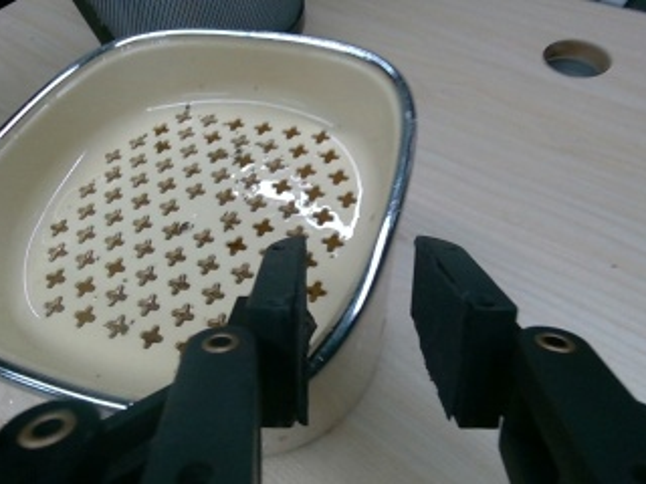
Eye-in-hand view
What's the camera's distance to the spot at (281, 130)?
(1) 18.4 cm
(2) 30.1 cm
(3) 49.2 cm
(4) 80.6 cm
1
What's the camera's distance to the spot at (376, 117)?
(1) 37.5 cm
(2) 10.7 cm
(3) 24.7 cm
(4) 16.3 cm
4
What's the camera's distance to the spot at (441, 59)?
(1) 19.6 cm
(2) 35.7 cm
2
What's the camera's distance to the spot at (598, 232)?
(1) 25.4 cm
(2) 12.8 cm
1
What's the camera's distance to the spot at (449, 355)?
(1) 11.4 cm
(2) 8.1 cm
2
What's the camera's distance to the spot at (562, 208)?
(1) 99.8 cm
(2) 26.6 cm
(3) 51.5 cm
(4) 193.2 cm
2
